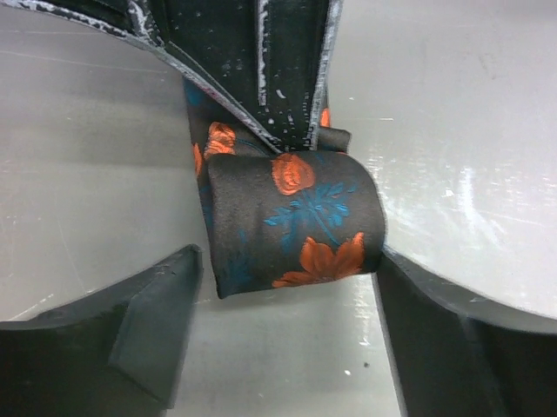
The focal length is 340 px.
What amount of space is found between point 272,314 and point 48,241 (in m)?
0.114

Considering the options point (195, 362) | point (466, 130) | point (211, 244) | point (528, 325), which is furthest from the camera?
point (466, 130)

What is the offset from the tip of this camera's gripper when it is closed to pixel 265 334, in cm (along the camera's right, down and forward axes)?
(-1.0, 4.3, 1.7)

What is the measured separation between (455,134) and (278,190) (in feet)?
0.428

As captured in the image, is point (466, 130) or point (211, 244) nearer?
point (211, 244)

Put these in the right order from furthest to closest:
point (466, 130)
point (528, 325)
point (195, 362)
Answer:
point (466, 130) > point (195, 362) > point (528, 325)

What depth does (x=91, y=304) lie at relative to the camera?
0.083m

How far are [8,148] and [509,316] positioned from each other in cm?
21.5

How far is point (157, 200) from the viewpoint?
17.1 centimetres

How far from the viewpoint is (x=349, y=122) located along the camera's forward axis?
0.625 ft

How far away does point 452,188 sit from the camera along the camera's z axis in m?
0.191

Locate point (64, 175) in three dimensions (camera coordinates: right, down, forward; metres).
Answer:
(-0.109, -0.017, 0.168)

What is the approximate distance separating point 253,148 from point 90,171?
87mm

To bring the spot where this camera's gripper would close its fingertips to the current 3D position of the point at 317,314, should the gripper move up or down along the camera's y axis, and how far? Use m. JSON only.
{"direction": "down", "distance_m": 0.034}

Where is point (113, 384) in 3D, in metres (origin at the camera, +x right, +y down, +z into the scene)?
(-0.038, 0.040, 0.076)

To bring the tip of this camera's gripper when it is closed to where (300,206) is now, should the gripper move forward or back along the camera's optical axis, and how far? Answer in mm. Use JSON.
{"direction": "back", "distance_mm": 25}

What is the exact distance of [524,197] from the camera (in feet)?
0.643

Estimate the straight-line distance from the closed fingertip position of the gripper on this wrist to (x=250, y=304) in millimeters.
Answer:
38

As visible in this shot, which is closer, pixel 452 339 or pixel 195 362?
pixel 452 339

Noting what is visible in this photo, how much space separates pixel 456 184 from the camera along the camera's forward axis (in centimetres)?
19.2

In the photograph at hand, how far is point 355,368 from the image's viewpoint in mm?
169

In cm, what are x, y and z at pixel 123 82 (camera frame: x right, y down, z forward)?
(-8.5, -6.7, 17.9)

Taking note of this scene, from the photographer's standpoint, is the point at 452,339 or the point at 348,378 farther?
the point at 348,378

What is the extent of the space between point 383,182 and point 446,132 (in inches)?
2.02

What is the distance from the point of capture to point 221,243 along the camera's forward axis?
11.9 cm

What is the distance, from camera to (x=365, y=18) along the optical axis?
0.203 m
